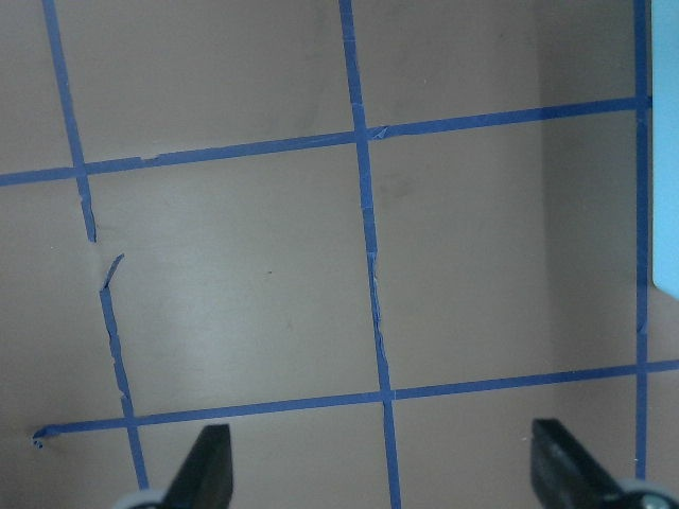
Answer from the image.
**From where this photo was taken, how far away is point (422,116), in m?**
0.414 m

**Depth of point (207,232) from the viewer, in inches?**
17.1 in

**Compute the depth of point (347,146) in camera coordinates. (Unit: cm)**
41.9 cm

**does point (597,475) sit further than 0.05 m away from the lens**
yes

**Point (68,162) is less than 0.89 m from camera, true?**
yes

